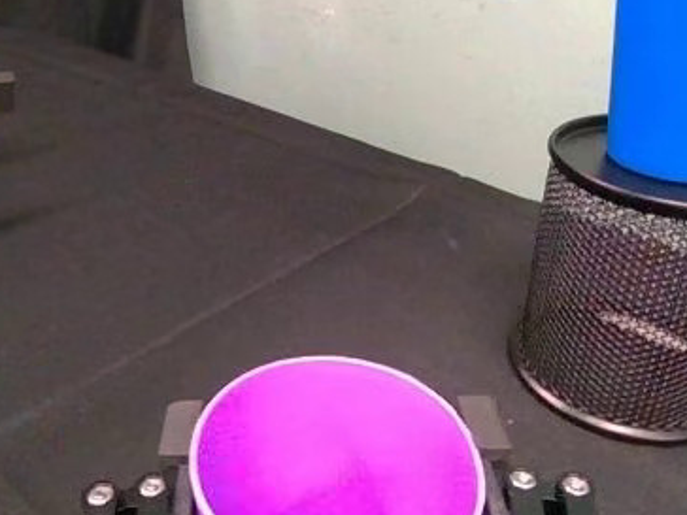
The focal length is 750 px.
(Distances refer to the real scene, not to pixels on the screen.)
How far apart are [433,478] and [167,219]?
293mm

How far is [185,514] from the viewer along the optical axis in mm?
137

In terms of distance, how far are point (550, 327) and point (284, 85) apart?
755 mm

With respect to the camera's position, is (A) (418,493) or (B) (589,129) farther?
(B) (589,129)

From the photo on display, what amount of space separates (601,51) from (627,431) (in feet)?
1.67

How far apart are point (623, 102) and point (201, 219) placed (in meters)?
0.24

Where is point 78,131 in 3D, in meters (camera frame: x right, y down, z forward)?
(-0.198, -0.094, 0.535)

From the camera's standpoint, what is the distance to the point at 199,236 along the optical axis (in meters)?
0.41

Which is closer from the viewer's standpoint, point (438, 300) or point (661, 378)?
point (661, 378)

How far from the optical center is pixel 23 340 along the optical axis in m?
0.32

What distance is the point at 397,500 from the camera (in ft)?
0.56

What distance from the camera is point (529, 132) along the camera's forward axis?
79.0 cm

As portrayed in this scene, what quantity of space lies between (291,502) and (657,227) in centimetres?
15.2

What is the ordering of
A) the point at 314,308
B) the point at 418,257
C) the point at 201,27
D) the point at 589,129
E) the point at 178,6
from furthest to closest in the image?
the point at 201,27
the point at 178,6
the point at 418,257
the point at 314,308
the point at 589,129

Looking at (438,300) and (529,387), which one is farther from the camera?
(438,300)

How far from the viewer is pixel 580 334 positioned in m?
0.29

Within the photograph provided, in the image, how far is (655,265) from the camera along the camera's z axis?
0.846 feet

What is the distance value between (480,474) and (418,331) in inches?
7.75

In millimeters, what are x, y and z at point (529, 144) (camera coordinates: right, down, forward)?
(195, -120, 795)

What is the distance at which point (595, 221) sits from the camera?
0.26 m

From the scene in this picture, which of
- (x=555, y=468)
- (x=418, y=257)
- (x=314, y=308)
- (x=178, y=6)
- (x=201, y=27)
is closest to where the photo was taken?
(x=555, y=468)

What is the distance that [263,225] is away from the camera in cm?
42.1

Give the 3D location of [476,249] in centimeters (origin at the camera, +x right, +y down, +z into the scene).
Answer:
(7.1, -0.5, 41.0)
